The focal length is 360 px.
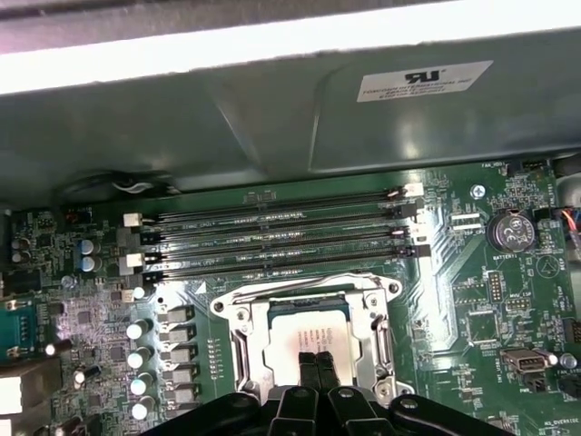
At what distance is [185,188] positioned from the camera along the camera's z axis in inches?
7.75

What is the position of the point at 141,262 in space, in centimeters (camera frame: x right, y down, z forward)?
(-7.4, 2.0, 17.8)

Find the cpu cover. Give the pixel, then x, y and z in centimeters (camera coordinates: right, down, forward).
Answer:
(238, 338), at (-2.7, 6.0, 18.8)

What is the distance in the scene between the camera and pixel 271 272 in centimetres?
19.4

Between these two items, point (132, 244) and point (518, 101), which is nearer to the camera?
point (518, 101)

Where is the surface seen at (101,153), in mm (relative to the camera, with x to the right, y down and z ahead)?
(-68, -25, 130)

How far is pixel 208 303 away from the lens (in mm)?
194

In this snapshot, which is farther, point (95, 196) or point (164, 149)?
point (95, 196)

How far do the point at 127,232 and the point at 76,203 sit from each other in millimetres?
36

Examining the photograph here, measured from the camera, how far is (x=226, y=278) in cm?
19.5

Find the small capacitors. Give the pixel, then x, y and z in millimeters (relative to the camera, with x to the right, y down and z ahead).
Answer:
(143, 358), at (-76, 71, 186)

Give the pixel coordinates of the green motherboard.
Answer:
(491, 301)

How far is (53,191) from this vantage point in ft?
0.537

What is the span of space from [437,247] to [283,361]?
102 mm

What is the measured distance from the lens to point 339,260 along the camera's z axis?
0.193m

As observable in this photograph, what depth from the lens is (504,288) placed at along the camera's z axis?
0.630 feet

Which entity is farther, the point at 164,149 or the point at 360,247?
the point at 360,247

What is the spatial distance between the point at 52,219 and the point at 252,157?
128 millimetres

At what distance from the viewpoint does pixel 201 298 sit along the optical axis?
0.637 ft

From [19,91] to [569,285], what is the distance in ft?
0.794
